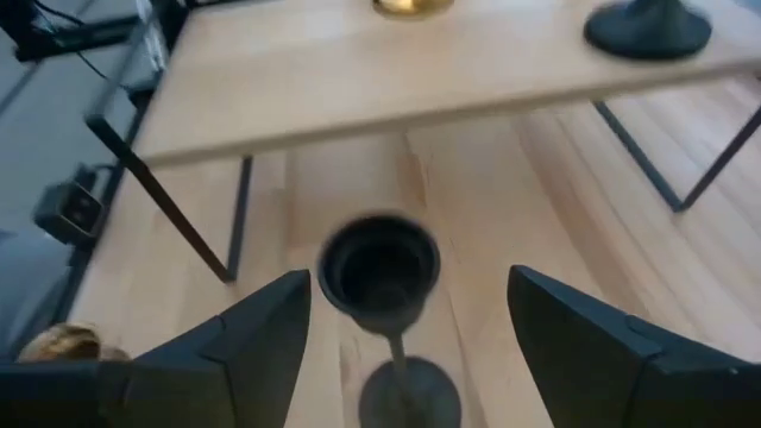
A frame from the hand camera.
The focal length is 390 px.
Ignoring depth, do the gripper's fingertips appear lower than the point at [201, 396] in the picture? no
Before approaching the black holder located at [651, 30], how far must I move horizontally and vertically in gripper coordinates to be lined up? 15.2 cm right, 8.0 cm up
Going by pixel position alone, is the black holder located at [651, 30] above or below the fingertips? above
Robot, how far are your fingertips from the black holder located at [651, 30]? 23.1 cm
